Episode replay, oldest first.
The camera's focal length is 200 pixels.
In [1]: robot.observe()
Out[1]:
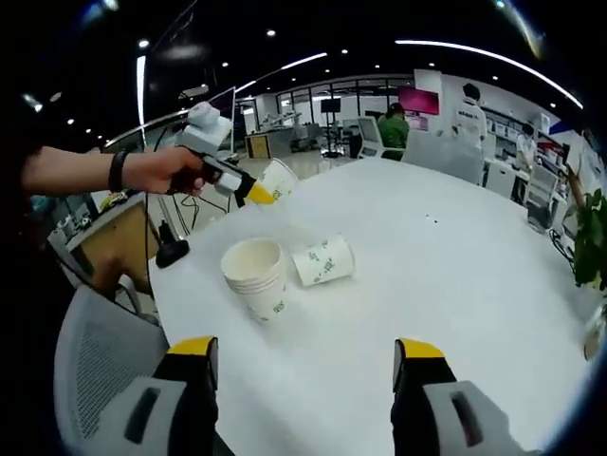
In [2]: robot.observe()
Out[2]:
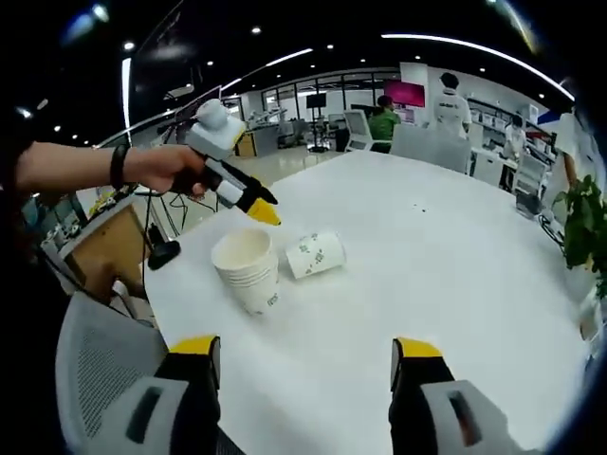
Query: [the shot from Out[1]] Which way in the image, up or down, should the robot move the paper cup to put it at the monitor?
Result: up
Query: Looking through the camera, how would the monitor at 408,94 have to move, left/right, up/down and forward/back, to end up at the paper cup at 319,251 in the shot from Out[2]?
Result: left: 136.6 centimetres / down: 200.7 centimetres / back: 155.5 centimetres
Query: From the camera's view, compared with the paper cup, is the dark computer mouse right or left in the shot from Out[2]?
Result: left
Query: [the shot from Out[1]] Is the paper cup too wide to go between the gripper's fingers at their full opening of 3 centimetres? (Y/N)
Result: Y
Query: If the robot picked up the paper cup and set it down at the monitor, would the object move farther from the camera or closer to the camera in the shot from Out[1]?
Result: farther
